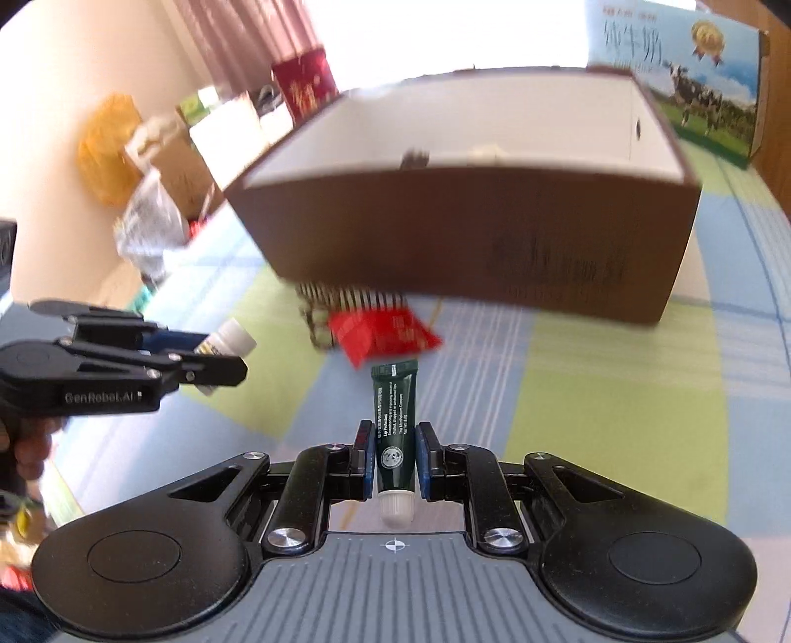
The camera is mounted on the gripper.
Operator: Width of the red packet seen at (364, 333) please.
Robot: 3.3cm
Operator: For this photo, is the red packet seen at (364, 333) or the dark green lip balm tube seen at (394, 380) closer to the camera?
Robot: The dark green lip balm tube
